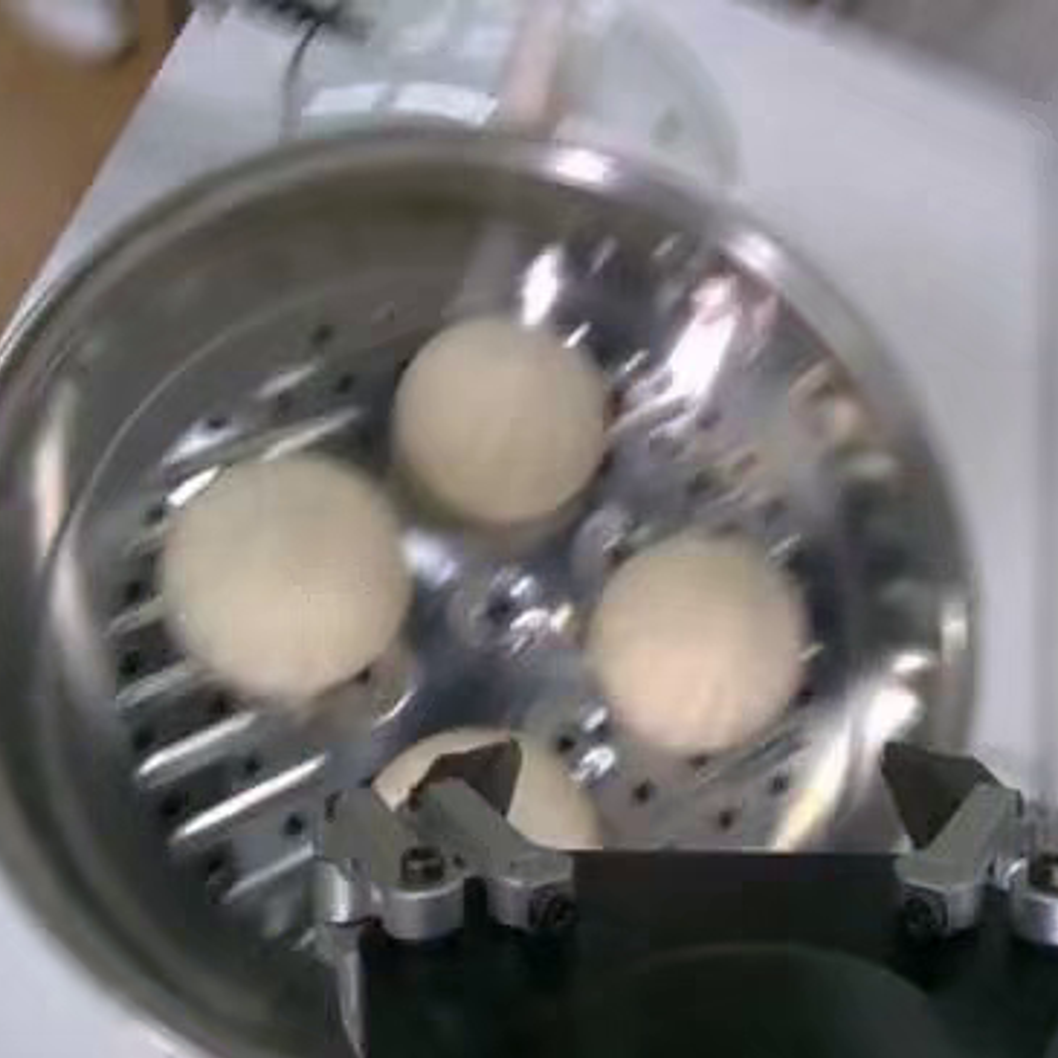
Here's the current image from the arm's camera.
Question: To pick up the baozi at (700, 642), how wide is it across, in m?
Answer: Approx. 0.077 metres

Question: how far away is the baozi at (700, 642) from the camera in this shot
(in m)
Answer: Approx. 0.305 metres

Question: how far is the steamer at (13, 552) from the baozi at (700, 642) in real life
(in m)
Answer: Approx. 0.202 metres

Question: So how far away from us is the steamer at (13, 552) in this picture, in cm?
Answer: Approx. 26.7 centimetres

